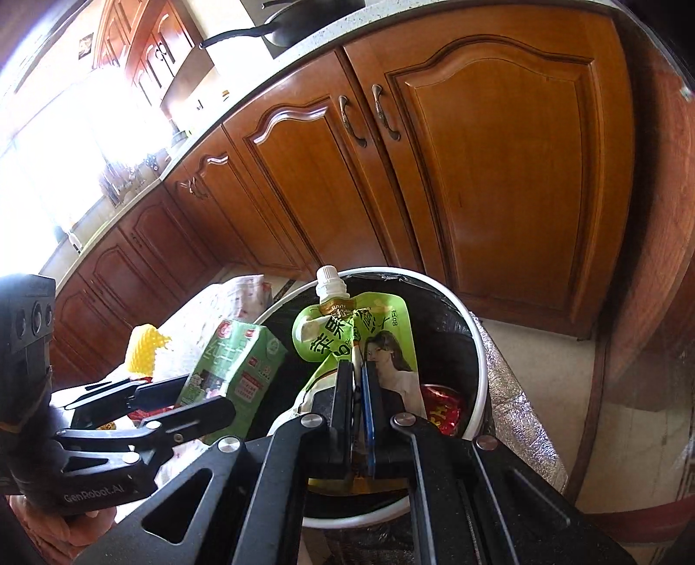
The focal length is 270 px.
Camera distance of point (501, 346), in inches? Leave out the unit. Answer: 24.2
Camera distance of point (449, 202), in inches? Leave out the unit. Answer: 18.4
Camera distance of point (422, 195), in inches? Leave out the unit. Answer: 19.2
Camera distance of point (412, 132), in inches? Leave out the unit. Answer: 15.4
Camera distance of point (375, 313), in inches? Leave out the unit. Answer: 5.5
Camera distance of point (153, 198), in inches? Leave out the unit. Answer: 43.9
